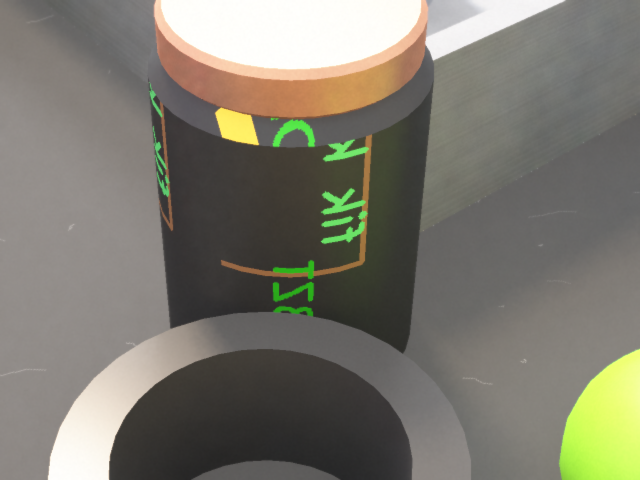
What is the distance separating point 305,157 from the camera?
0.995ft

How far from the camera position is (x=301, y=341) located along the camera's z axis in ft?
1.08

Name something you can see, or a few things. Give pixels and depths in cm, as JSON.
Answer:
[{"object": "jar", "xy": [292, 157], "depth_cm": 30.3}]

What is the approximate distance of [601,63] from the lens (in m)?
0.46

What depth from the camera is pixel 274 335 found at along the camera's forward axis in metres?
0.33

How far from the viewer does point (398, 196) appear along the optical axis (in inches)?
12.94

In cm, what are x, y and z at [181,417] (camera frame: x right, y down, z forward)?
(-3.9, 5.0, 33.3)

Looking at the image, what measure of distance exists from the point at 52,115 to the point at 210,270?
0.19 metres

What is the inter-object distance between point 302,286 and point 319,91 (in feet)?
0.21

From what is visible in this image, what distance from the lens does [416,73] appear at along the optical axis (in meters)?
0.32

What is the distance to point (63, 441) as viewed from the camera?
11.84 inches

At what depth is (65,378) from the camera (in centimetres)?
38.2

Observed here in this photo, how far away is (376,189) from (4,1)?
12.31 inches

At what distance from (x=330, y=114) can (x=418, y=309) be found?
0.13 m

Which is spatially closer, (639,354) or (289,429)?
(639,354)

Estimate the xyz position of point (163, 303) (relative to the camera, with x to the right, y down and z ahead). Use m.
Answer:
(-0.054, 0.022, 0.409)

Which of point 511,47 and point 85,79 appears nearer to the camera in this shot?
point 511,47

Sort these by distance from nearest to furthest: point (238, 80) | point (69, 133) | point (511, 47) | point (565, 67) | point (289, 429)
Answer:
point (238, 80) < point (289, 429) < point (511, 47) < point (565, 67) < point (69, 133)
